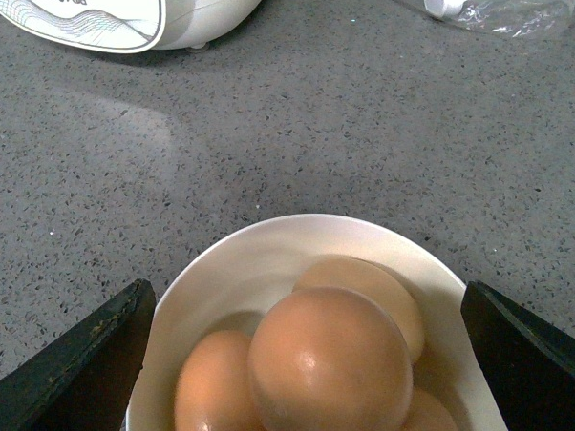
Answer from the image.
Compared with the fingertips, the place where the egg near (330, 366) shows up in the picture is lower.
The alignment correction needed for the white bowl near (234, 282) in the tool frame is 2.2 cm left and 3.0 cm down.
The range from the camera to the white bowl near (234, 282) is 14.8 cm.
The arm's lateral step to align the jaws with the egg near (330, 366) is 0.6 cm right.
